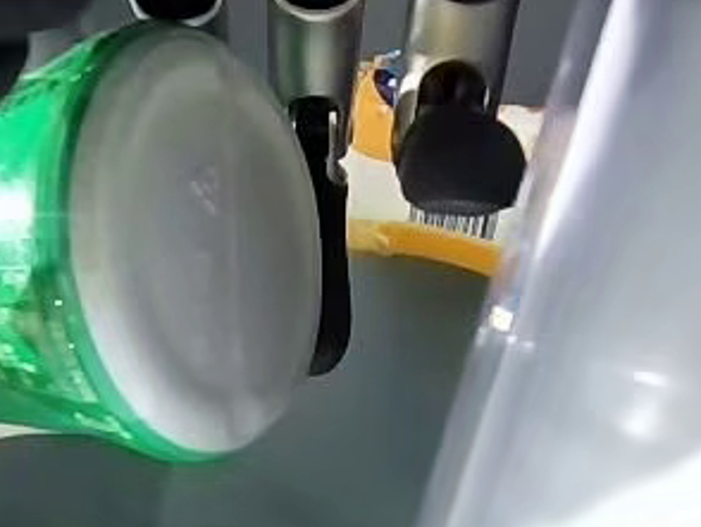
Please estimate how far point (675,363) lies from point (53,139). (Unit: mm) approximately 73 mm
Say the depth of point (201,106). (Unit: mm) approximately 94 mm
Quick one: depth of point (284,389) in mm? approximately 107 mm
